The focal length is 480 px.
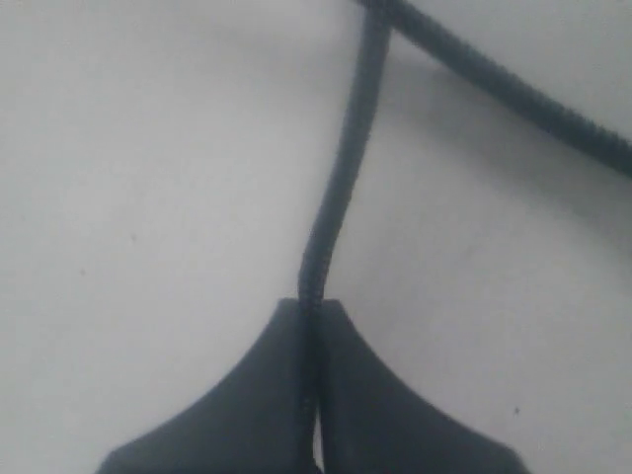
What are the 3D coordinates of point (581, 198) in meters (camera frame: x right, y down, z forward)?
(0.061, -0.004, 0.112)

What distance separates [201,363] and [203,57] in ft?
0.29

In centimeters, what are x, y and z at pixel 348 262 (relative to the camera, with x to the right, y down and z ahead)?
(0.9, 1.2, 12.7)

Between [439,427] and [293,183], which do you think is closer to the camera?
[439,427]

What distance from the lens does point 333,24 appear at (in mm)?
125

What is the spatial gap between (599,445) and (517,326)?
0.107 ft

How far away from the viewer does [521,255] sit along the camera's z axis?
0.382 feet

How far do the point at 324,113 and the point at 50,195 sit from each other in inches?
3.71

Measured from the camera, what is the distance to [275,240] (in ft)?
0.43

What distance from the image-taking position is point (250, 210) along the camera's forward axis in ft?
0.44

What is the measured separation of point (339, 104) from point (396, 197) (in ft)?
0.09

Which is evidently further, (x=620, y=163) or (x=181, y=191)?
(x=181, y=191)

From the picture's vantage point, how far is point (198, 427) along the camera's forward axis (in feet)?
0.20

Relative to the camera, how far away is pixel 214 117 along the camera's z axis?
13.6cm

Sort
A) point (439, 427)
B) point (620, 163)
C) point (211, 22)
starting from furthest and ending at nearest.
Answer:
point (211, 22)
point (620, 163)
point (439, 427)

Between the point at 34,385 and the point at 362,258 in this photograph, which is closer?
the point at 362,258

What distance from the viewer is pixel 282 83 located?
130mm

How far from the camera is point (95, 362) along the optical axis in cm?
15.4

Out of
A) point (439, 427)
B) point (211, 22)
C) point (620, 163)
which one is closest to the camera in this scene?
point (439, 427)

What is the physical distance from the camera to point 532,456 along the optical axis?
0.389 ft

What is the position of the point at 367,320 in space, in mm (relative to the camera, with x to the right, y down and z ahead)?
(14, 27, 127)

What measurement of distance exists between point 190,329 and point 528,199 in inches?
3.85

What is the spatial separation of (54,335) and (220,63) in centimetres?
10.2
